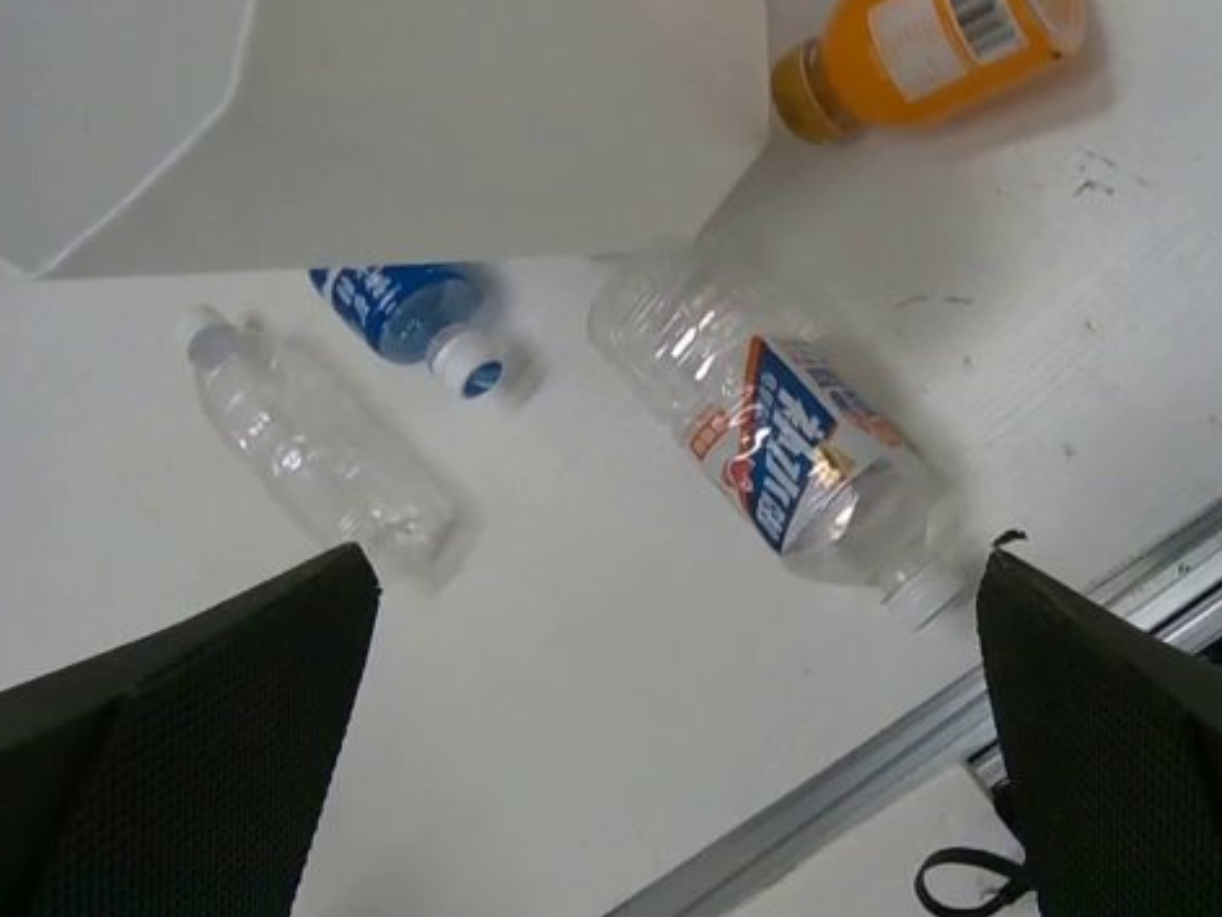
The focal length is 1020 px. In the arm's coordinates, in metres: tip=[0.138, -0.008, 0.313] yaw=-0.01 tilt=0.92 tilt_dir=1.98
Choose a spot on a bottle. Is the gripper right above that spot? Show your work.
Bottle: pixel (977, 9)
Where the gripper would land: (1043, 444)
Gap right in the image ≈ -0.013 m
Gap up in the image ≈ 0.152 m
Image right, in the arm's axes = (cos(yaw), sin(yaw)) = (cos(-0.01), sin(-0.01)) = (1.000, -0.010)
Image up, in the arm's axes = (-sin(yaw), cos(yaw)) = (0.010, 1.000)
Move = gap right × image right + gap up × image up = -0.013 × (1.000, -0.010) + 0.152 × (0.010, 1.000) = (-0.011, 0.152) m
New position = tip + move = (0.138, -0.008) + (-0.011, 0.152) = (0.127, 0.144) m
Distance to move = √((-0.011)² + 0.152²) = 0.152 m
Lined up (within 0.02 m)? 0.152 ≥ 0.02, so no
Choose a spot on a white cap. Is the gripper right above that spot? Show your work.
White cap: pixel (464, 363)
Where the gripper would land: (1043, 444)
Gap right in the image ≈ -0.274 m
Gap up in the image ≈ 0.030 m
Image right, in the arm's axes = (cos(yaw), sin(yaw)) = (cos(-0.01), sin(-0.01)) = (1.000, -0.010)
Image up, in the arm's axes = (-sin(yaw), cos(yaw)) = (0.010, 1.000)
Move = gap right × image right + gap up × image up = -0.274 × (1.000, -0.010) + 0.030 × (0.010, 1.000) = (-0.274, 0.033) m
New position = tip + move = (0.138, -0.008) + (-0.274, 0.033) = (-0.136, 0.025) m
Distance to move = √((-0.274)² + 0.033²) = 0.276 m
Lined up (within 0.02 m)? 0.276 ≥ 0.02, so no
